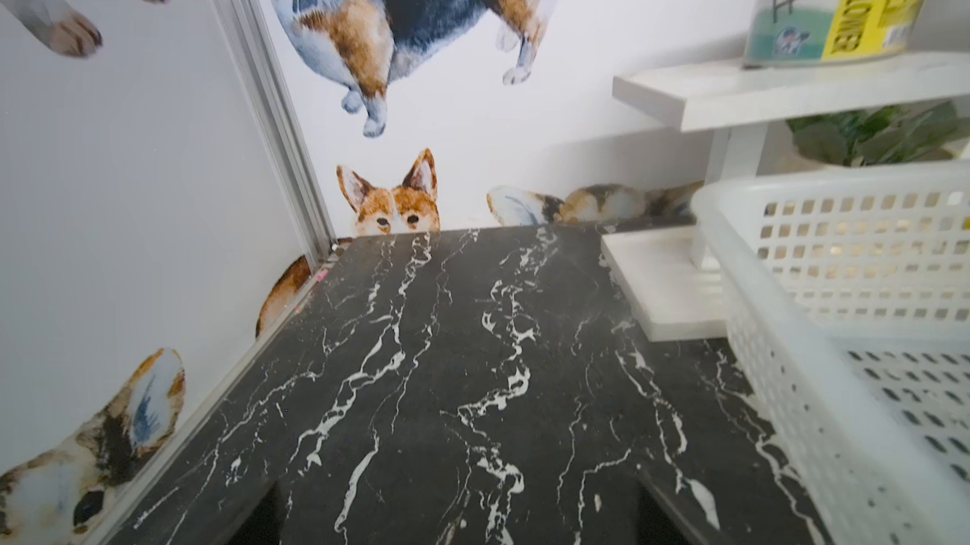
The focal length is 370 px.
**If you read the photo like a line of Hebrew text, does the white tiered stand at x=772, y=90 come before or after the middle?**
before

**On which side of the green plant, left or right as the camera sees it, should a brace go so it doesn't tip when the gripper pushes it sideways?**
right

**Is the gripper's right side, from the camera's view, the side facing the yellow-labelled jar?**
yes

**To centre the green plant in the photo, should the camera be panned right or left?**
right

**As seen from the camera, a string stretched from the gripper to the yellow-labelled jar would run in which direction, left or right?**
right

